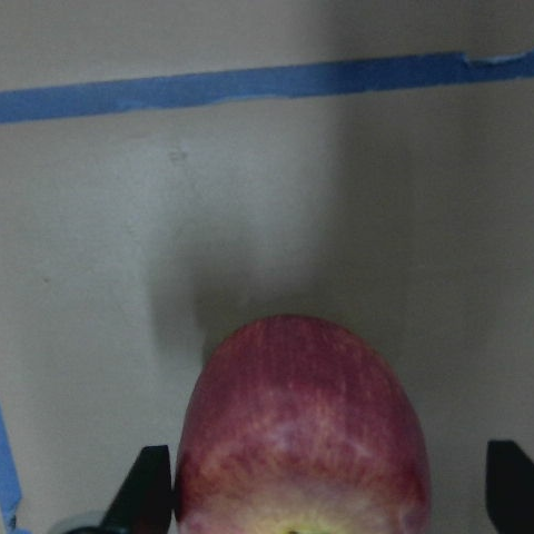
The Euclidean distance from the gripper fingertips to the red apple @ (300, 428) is 34 mm.
